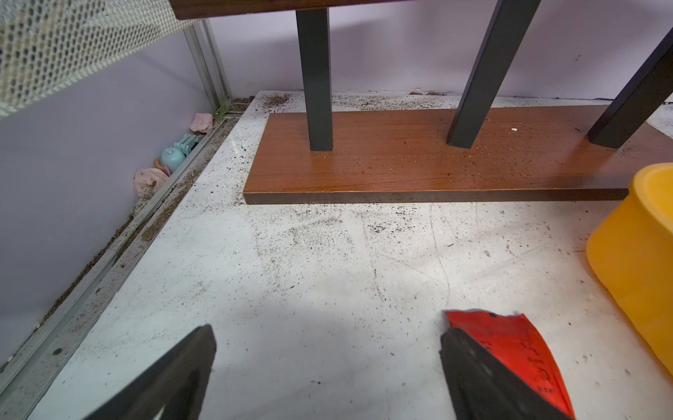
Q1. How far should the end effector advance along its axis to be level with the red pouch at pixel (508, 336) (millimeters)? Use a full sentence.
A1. Projected onto the approach axis, the distance from the fingertips to the red pouch at pixel (508, 336) comes to 34 mm.

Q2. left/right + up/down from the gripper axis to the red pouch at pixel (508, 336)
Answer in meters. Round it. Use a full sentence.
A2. In the tool frame, pointing the fingers straight at the red pouch at pixel (508, 336) calls for a shift of 0.11 m right and 0.04 m down.

